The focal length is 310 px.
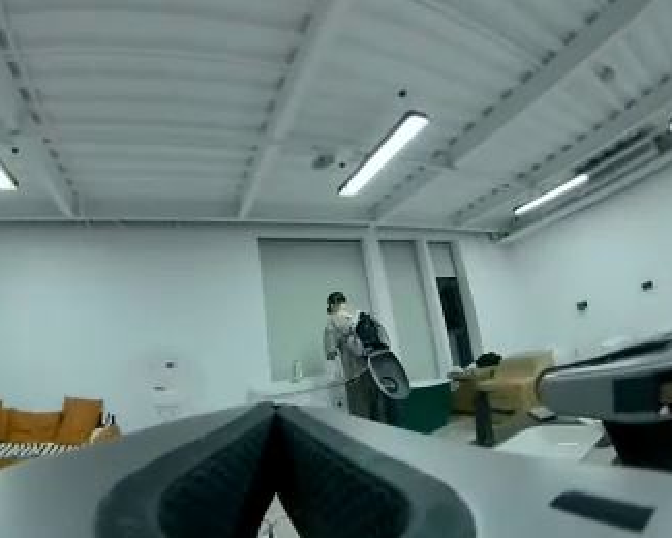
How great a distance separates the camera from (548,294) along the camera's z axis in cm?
492.8

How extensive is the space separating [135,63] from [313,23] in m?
1.08

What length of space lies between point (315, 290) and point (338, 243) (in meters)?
0.77

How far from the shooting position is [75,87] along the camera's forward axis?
138.0cm

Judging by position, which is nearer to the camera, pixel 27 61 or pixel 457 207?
pixel 27 61

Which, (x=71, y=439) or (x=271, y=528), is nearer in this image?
(x=271, y=528)

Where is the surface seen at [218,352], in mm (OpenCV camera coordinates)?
(-1182, 878, 3001)

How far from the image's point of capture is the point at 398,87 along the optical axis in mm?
2142

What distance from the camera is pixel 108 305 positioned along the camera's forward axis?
2.60 m

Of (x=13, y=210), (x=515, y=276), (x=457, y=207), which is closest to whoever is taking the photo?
(x=13, y=210)

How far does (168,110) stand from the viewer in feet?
6.06

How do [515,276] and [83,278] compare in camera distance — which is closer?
[83,278]

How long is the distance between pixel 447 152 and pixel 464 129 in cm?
32.2

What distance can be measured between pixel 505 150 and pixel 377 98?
1880mm

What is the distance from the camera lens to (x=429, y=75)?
6.749ft

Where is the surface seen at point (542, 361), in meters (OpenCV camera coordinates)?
(2.302, 1.005, 3.234)

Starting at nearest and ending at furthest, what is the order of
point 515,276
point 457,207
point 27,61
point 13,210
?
point 27,61
point 13,210
point 457,207
point 515,276

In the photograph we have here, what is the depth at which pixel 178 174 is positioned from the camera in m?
2.62

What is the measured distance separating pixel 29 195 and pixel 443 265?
5635 mm

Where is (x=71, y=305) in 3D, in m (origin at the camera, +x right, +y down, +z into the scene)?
(-2.589, 0.396, 2.408)

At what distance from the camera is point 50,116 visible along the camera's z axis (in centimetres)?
150.0

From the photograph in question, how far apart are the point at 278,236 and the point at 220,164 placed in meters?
1.30

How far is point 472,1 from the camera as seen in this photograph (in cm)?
148.5
